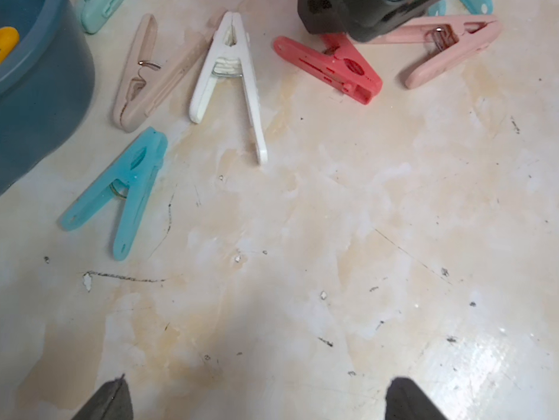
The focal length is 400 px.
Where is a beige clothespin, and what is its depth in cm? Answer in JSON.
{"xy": [149, 81], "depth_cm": 20.3}
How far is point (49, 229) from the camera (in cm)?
17.8
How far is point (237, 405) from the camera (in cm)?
15.6
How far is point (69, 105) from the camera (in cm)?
17.5
